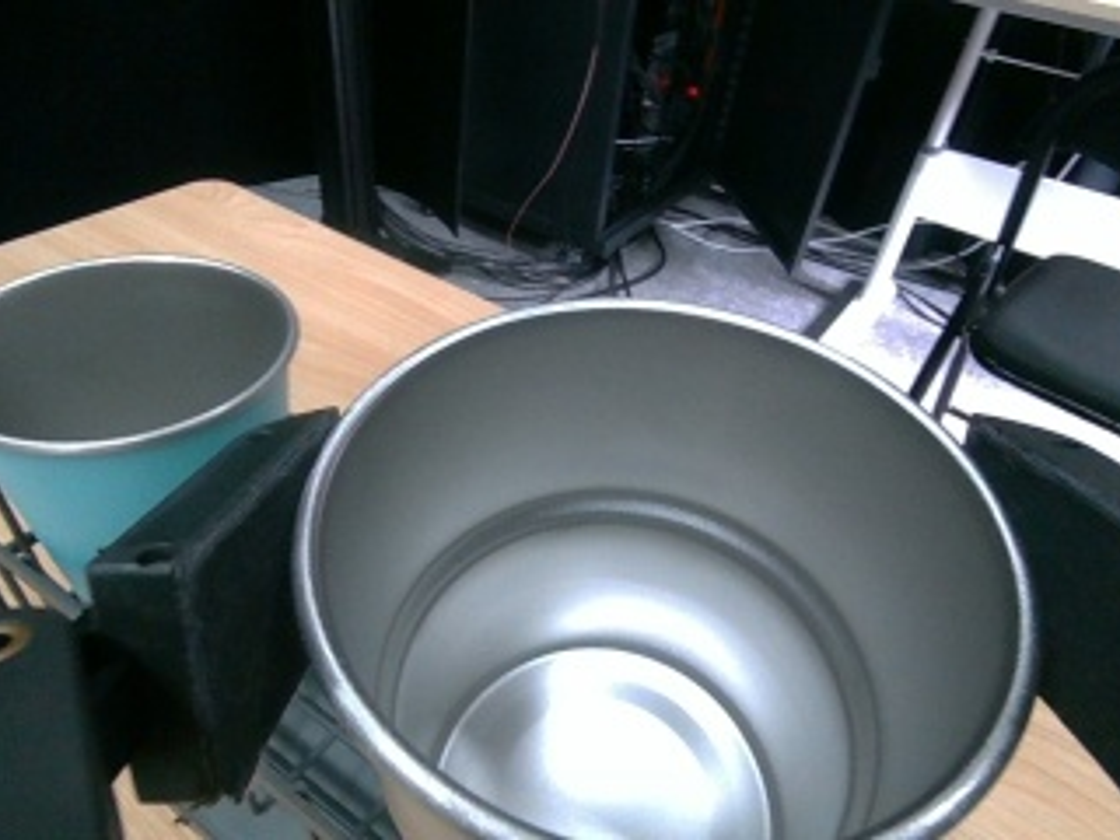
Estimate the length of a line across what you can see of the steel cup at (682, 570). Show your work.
Actual size ~ 7.2 cm
Edges: (295, 570), (1023, 570)
Size in the image = 1023 - 295 = 728 px
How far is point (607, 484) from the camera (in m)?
0.120
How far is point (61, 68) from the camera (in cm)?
125.3
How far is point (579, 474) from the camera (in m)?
0.118
